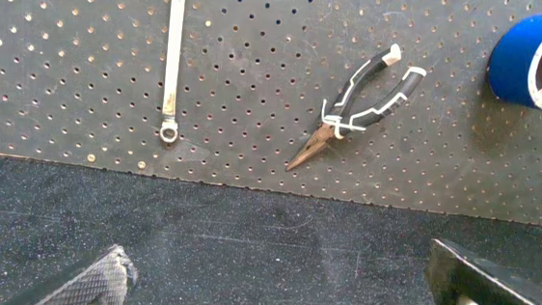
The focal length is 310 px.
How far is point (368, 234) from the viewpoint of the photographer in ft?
1.11

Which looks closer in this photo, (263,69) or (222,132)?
(263,69)

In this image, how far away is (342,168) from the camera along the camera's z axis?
36.0cm

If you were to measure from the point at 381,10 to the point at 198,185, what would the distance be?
258 millimetres

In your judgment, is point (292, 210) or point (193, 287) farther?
point (292, 210)

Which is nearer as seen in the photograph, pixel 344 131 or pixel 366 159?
pixel 344 131

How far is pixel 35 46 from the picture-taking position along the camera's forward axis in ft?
0.92

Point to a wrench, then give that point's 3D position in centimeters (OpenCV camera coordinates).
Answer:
(173, 59), at (-9.2, -8.7, 29.0)

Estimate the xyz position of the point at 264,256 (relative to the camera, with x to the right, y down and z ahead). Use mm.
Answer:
(-6, 94, 284)

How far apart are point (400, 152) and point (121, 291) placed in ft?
1.08

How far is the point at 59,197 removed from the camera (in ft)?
0.94

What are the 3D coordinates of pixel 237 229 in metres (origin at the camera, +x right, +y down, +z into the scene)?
(-0.032, 0.074, 0.304)

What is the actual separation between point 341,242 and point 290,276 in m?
0.07

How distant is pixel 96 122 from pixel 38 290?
27.7cm

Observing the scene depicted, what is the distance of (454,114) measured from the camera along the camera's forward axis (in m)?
0.34

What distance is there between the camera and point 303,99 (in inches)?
12.74

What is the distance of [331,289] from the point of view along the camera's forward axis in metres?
0.27

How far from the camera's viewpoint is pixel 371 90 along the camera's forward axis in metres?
0.33

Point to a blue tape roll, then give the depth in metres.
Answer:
[536, 59], 0.278 metres
